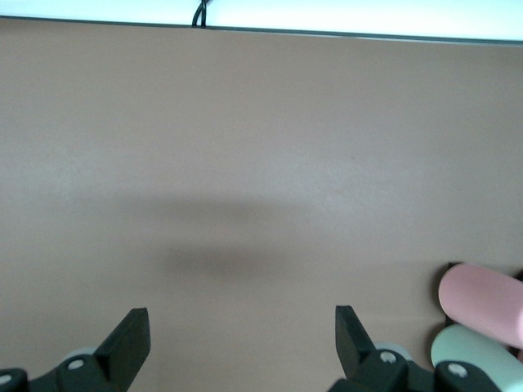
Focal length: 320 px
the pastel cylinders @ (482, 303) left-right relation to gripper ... right
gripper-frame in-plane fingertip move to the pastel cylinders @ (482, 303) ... 9.8 inches to the right and 2.9 inches down
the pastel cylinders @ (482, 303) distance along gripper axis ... 6.4 inches
